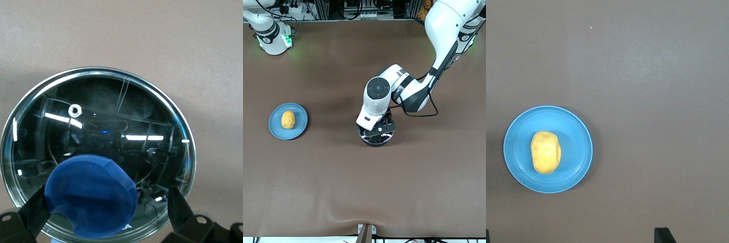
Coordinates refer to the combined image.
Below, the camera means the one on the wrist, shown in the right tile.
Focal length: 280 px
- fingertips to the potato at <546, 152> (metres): 0.428
